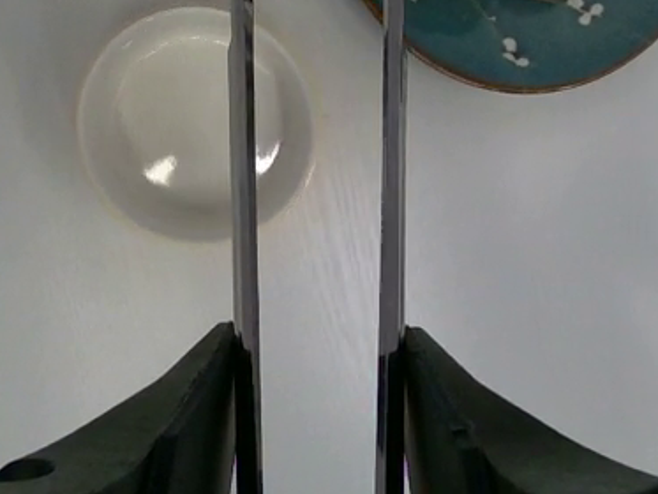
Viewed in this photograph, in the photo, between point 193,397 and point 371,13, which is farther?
point 371,13

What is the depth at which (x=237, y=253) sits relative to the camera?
0.366 metres

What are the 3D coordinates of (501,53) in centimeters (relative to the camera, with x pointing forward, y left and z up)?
(36.5, -9.2, 10.3)

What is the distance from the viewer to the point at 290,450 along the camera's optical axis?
41.3 centimetres

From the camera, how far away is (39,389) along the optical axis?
38.3 centimetres

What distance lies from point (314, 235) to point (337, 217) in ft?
0.054

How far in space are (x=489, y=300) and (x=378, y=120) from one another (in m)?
0.127

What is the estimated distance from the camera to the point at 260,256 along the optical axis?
387 millimetres

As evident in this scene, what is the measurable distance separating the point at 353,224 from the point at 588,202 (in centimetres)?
14.3

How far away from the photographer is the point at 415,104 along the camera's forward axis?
38.4cm

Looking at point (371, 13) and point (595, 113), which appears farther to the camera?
point (595, 113)

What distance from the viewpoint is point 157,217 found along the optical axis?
338 millimetres

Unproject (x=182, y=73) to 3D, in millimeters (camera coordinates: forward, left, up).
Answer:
(351, 74, 88)

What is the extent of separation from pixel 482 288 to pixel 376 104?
126 millimetres

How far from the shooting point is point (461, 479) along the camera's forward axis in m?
0.076

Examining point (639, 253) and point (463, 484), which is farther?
point (639, 253)

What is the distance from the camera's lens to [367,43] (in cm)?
37.4
